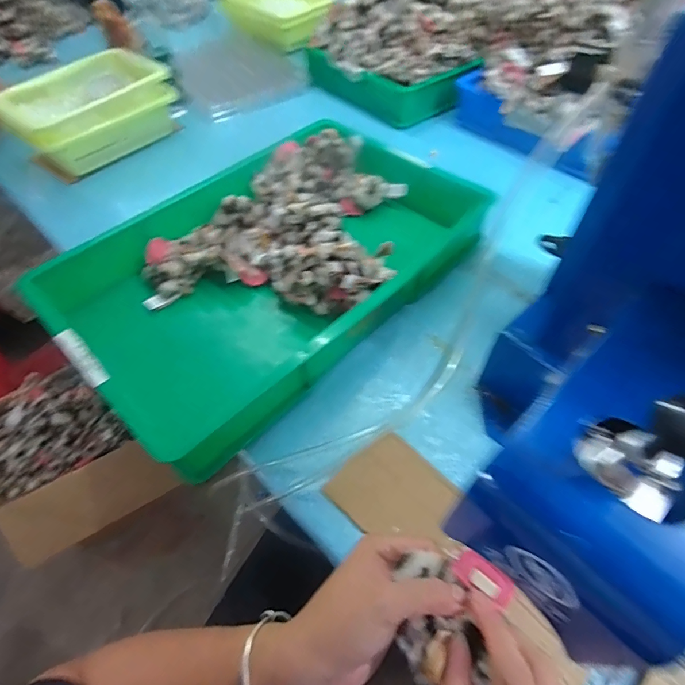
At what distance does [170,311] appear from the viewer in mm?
608

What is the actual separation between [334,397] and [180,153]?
2.444 feet

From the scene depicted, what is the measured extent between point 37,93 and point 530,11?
3.162 feet

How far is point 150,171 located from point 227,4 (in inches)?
29.37

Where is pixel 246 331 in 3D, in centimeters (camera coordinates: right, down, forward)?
(-13.3, -1.5, 58.8)

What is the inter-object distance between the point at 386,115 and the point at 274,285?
0.559m

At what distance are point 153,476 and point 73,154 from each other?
669 millimetres

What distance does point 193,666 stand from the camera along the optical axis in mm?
339

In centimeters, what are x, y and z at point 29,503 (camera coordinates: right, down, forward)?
(-66.2, 34.1, 89.8)

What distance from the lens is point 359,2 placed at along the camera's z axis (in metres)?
0.909

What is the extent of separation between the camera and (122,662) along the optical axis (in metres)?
0.343

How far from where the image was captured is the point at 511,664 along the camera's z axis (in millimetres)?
237

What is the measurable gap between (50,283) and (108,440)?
20.63 inches

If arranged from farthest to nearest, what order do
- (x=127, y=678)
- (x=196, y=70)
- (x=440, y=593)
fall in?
(x=196, y=70)
(x=127, y=678)
(x=440, y=593)

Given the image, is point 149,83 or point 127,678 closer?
point 127,678

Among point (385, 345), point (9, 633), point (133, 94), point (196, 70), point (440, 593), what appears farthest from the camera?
point (196, 70)

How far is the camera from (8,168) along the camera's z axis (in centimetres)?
92.6

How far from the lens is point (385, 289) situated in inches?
19.70

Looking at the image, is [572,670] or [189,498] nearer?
[572,670]

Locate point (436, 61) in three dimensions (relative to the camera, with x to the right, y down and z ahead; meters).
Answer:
(0.190, -0.566, 0.861)

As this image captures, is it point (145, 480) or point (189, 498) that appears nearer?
point (145, 480)

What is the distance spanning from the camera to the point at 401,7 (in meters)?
0.881

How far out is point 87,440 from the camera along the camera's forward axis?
962mm
